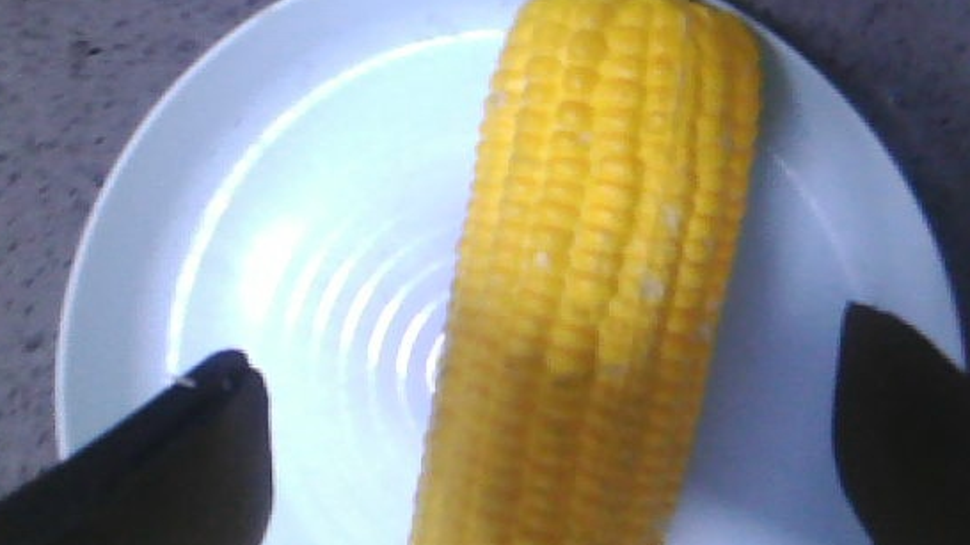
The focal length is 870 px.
range to the plate located at [276, 215] from gripper tips: 106 millimeters
forward gap from the gripper tips along the approach axis to the corn located at [624, 100]: 41 millimeters
shift to point the gripper at the corn located at [624, 100]: Right: 10 millimeters / up: 31 millimeters
